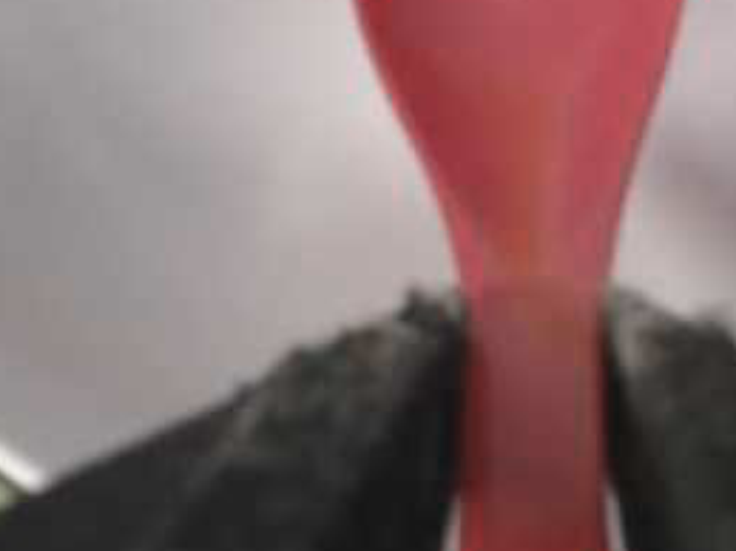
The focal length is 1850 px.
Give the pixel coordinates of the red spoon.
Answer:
(521, 32)

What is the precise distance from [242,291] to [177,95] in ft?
0.096

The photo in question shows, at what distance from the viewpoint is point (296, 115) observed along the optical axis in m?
0.247

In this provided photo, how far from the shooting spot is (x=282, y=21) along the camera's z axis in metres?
0.249

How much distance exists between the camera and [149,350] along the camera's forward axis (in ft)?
0.729

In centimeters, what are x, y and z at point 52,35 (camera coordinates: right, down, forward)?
(-3.9, -3.0, 23.4)

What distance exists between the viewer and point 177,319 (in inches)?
8.94

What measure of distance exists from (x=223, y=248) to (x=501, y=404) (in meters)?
0.084

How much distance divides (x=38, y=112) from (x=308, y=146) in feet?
0.116

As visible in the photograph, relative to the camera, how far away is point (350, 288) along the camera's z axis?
0.770 ft

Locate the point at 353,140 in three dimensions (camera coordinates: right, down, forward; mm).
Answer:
(-2, -18, 246)

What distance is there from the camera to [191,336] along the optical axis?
0.741ft

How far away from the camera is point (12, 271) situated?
0.726 feet

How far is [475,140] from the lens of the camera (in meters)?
0.176
